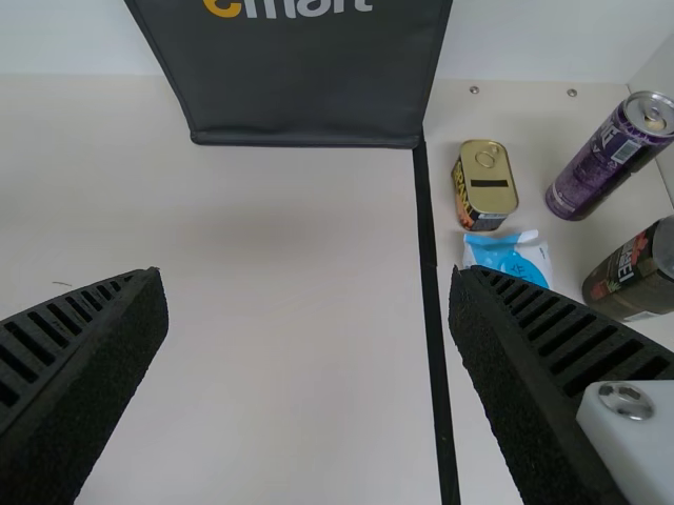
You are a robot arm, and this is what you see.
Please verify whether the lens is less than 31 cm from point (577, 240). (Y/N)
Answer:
N
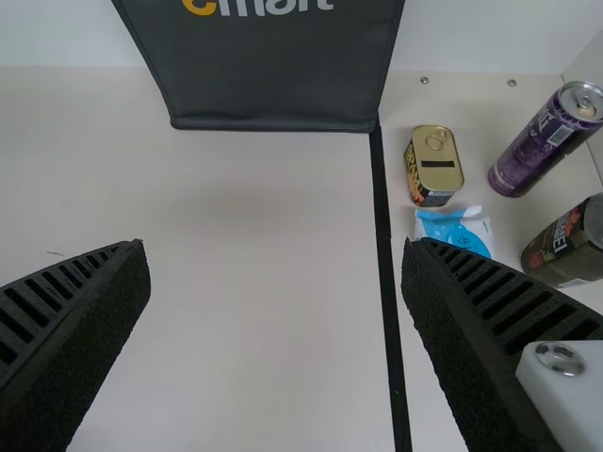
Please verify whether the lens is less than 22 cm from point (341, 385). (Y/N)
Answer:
N
